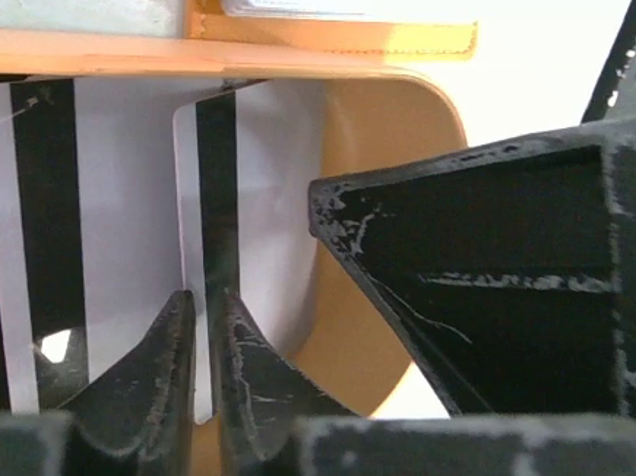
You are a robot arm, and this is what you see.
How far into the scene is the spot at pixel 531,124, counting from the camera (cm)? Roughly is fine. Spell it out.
Twenty-seven centimetres
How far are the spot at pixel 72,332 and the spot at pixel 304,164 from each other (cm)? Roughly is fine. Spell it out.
Eight centimetres
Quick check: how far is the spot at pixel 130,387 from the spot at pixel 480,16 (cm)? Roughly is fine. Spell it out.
Eighteen centimetres
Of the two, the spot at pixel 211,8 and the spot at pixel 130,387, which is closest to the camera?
The spot at pixel 130,387
